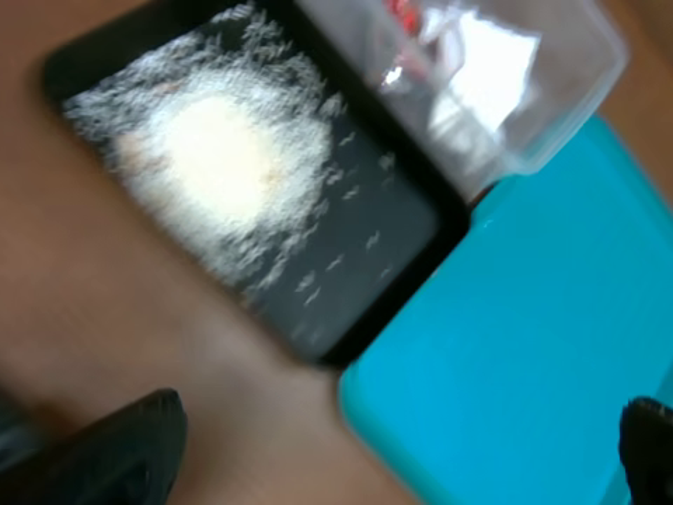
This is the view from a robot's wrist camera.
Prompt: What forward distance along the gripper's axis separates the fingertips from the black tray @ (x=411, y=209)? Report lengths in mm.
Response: ~306 millimeters

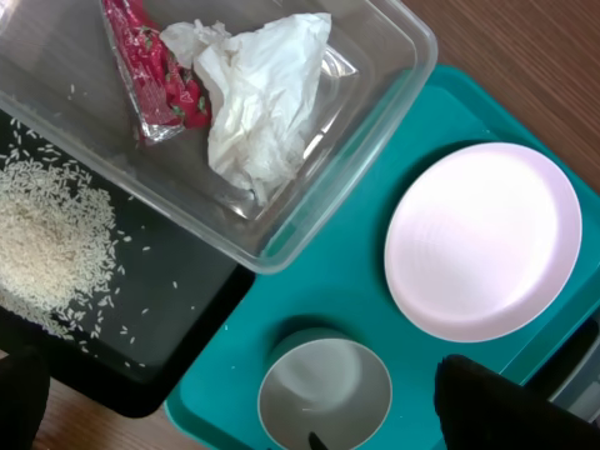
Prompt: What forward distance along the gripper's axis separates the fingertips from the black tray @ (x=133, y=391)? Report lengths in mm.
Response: ~206 millimeters

